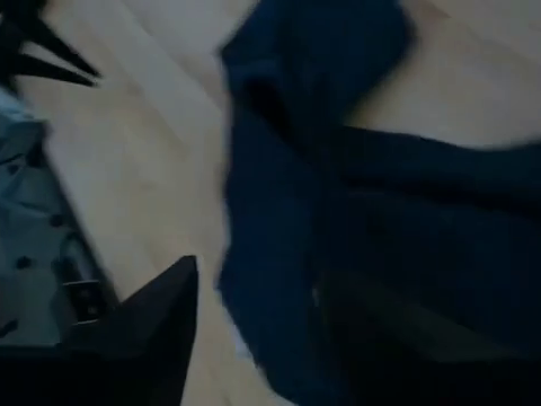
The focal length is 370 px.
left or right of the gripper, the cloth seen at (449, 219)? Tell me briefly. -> right
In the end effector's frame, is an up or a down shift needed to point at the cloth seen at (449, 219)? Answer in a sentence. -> It's down in the gripper's frame.
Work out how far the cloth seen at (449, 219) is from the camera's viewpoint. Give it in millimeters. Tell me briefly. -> Depth: 205 mm.
